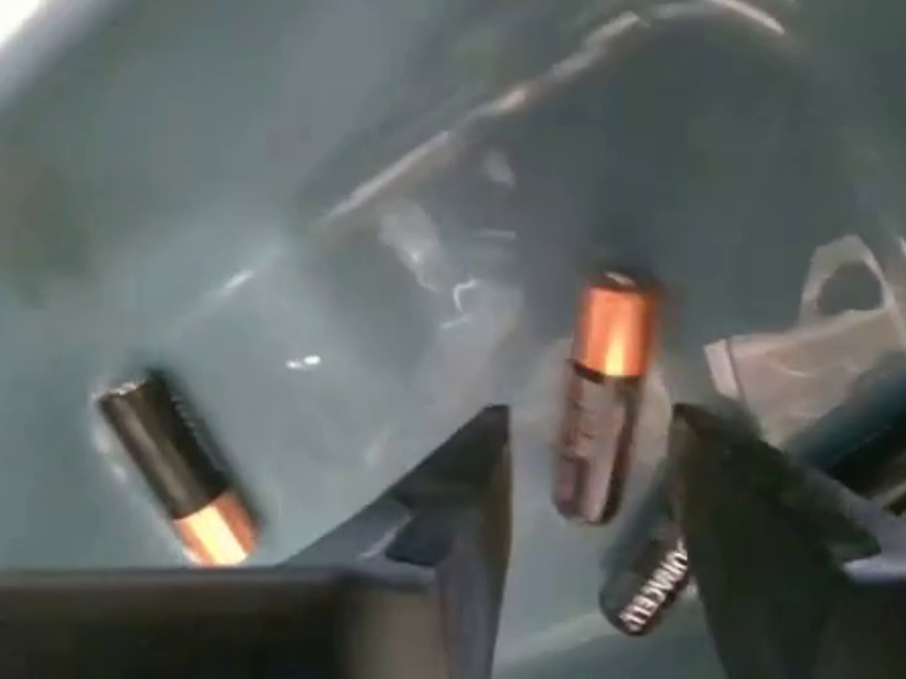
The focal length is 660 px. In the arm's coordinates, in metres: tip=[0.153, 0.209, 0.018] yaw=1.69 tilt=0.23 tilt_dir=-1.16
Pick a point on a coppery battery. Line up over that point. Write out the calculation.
Coppery battery: pixel (605, 388)
Going straight down, the gripper lands at: (611, 387)
Gap right in the image ≈ -0.001 m
Gap up in the image ≈ 0.000 m
Image right, in the arm's axes = (cos(yaw), sin(yaw)) = (cos(1.69), sin(1.69)) = (-0.119, 0.993)
Image up, in the arm's axes = (-sin(yaw), cos(yaw)) = (-0.993, -0.119)
Move = gap right × image right + gap up × image up = -0.001 × (-0.119, 0.993) + 0.000 × (-0.993, -0.119) = (0.000, -0.001) m
Goal = tip + move = (0.153, 0.209) + (0.000, -0.001) = (0.153, 0.208) m
Length of the move = √(0.000² + (-0.001)²) = 0.001 m
Lined up before moving (within 0.02 m)? 0.001 < 0.02, so yes
